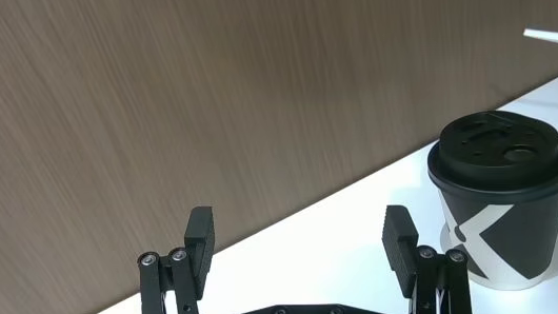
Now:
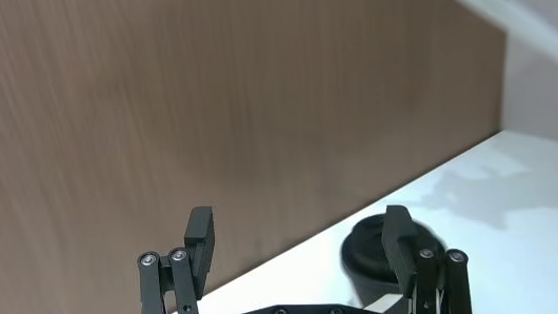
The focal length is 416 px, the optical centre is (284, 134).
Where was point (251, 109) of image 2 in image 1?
[315, 8]
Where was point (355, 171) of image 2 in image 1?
[450, 82]
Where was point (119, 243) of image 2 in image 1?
[182, 162]
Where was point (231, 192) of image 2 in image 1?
[300, 107]
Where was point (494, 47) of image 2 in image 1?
out of view
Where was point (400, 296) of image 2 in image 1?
[504, 208]
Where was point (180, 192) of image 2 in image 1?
[242, 107]
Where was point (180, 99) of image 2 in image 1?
out of view
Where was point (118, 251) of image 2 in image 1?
[182, 170]
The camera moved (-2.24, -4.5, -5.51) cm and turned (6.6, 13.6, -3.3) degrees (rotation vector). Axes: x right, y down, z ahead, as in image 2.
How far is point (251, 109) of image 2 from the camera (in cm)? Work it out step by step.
In image 1: (315, 8)
Lens distortion: small
With the camera's turn undone = (315, 8) rotated by (-6.6, -13.6, 3.3) degrees = (222, 57)
Shift in y = 57 - 109 = -52 px
Pixels from centre = 57 - 134 = -77 px
Depth = (focal length * move down - pixels from centre * move ahead) / shift = (416 * (-4.5) - (-77) * (-5.51)) / (-52) = (-1872 - 424.27) / (-52) = -2296.27 / (-52) = 44.2 cm
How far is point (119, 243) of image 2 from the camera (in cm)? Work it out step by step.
In image 1: (182, 162)
Lens distortion: small
With the camera's turn undone = (182, 162) rotated by (-6.6, -13.6, 3.3) degrees = (63, 206)
Shift in x = 63 - 119 = -56 px
Pixels from centre = 63 - 284 = -221 px
Depth = (focal length * move right - pixels from centre * move ahead) / shift = (416 * (-2.24) - (-221) * (-5.51)) / (-56) = (-931.84 - 1217.71) / (-56) = -2149.55 / (-56) = 38.4 cm
